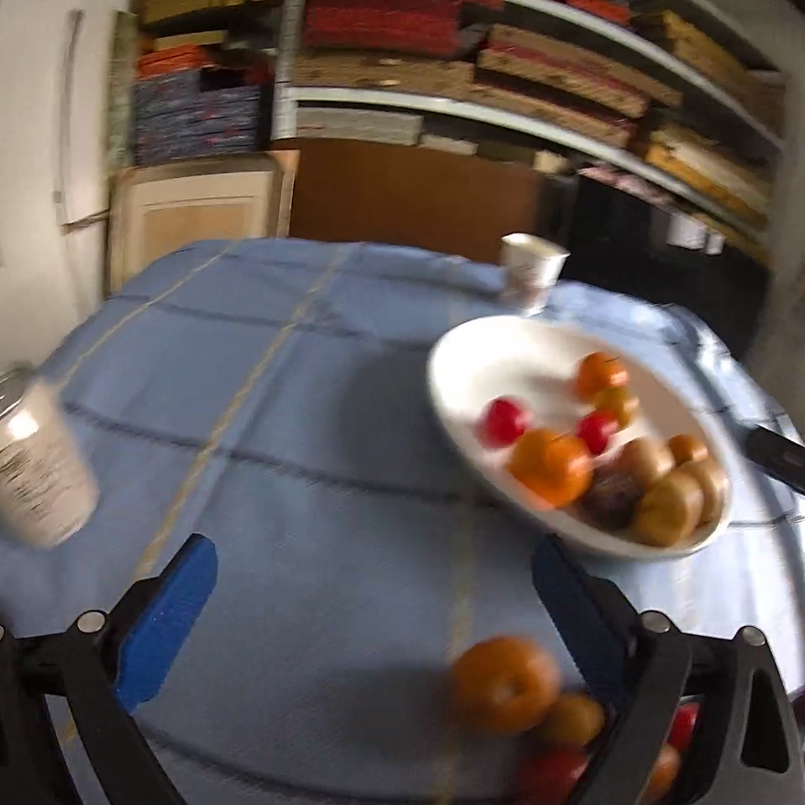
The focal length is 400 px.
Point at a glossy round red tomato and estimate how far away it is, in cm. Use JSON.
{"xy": [507, 419], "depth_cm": 23.9}
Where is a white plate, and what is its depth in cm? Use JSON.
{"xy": [485, 359], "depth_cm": 31.7}
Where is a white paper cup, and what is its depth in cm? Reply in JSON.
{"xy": [533, 262], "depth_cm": 39.8}
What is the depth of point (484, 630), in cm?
17.0
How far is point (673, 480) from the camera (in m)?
0.18
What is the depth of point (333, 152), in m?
1.02
